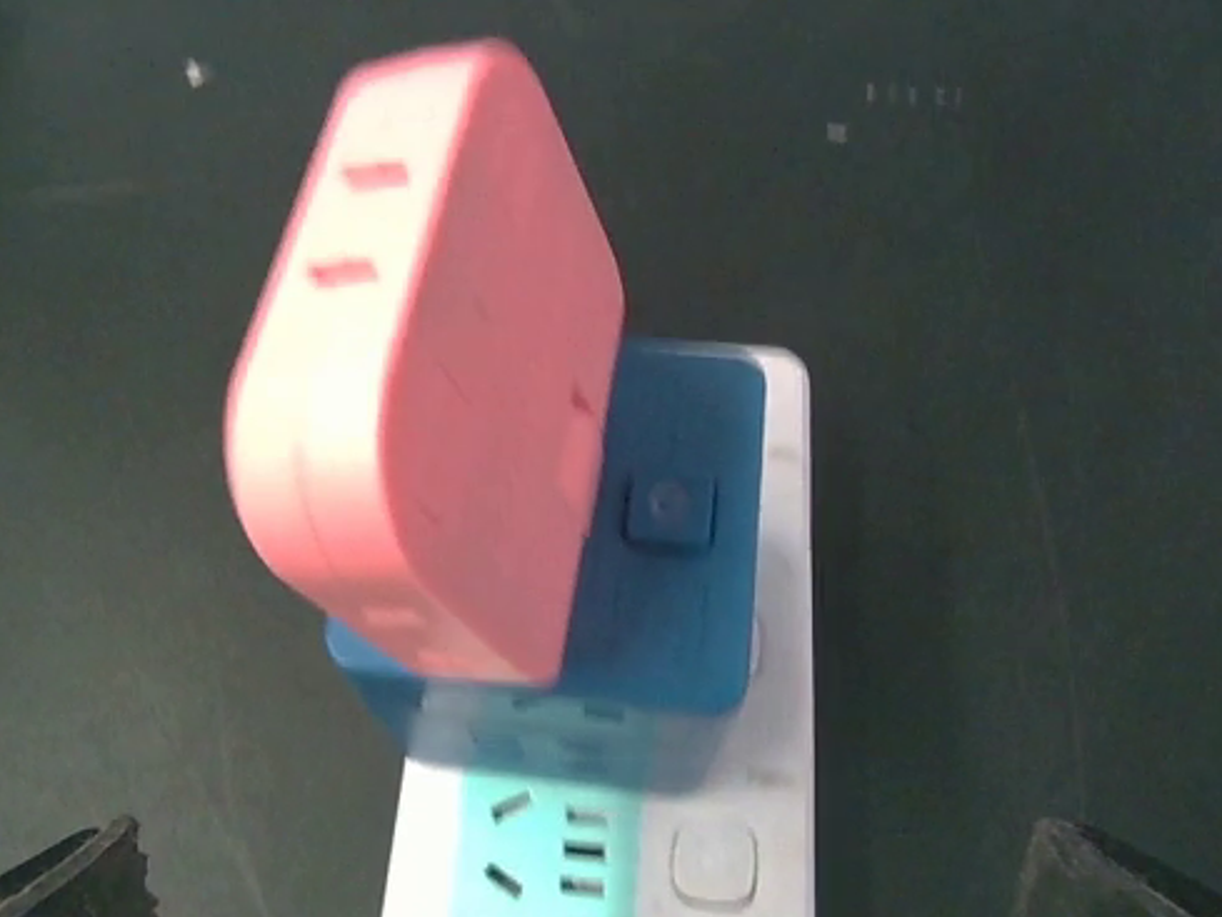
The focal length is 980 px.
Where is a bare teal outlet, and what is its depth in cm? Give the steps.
Pixel: (548, 850)
Opposite edges: (459, 855), (636, 871)
Apparent span = √((636 - 459)² + (871 - 855)²) = 178 px
Physical span ≈ 3.3 cm
Distance = focal length · physical span / apparent span = 980 · 3.3 / 178 = 18.2 cm
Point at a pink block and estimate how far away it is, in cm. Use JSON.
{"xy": [421, 386], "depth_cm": 9.2}
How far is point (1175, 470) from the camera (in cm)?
24.1
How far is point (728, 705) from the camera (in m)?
0.131
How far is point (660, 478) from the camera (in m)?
0.144
